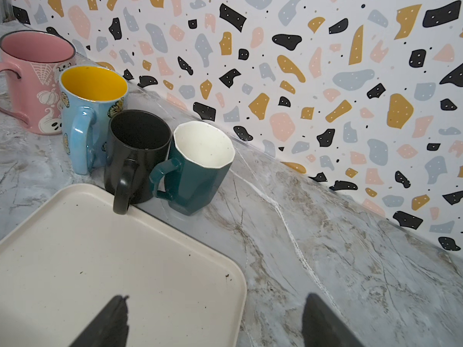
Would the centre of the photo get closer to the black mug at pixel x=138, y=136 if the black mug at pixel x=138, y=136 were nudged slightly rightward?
yes
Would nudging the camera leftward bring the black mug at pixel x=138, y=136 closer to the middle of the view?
yes
